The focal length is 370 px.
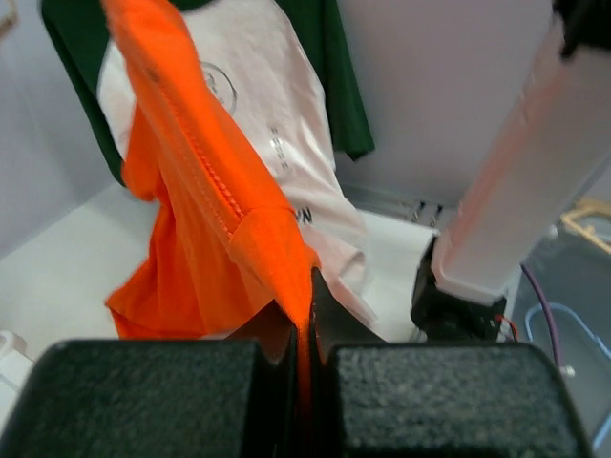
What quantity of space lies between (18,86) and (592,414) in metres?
0.934

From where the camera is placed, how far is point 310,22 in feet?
1.738

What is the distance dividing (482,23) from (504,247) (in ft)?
1.126

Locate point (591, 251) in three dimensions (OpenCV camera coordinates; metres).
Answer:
(0.378, 0.029, 0.479)

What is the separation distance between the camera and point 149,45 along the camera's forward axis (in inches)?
5.37

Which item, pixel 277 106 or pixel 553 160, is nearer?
pixel 553 160

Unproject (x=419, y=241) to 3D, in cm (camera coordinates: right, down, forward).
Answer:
(17.1, 1.8, 54.9)

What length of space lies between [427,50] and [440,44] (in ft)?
0.063

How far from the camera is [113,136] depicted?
566mm

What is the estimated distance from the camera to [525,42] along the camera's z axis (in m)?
0.449

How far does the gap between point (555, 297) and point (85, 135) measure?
867mm

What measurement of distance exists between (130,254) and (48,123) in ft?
1.044

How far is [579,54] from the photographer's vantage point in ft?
0.543

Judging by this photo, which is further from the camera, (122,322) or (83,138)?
(83,138)

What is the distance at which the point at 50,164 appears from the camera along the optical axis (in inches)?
28.36

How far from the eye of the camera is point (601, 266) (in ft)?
1.507

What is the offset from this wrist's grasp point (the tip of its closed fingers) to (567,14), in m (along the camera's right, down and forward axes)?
(0.119, -0.113, 0.013)

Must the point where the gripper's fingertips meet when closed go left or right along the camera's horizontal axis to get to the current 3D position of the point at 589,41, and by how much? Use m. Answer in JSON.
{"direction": "right", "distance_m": 0.125}

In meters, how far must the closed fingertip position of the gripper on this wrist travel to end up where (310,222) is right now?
0.426

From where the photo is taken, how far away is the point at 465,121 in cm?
54.5

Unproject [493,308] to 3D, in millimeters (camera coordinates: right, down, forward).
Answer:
(162, 68, 315)

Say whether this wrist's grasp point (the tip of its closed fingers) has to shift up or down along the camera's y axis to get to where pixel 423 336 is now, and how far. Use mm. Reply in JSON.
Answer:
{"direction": "down", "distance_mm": 104}

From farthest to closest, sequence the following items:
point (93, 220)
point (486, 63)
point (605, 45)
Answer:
point (93, 220), point (486, 63), point (605, 45)

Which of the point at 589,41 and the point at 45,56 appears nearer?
the point at 589,41

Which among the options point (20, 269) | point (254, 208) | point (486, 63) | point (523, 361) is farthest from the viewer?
point (20, 269)

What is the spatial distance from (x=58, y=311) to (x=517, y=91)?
0.725 meters

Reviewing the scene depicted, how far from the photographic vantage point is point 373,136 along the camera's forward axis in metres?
0.640
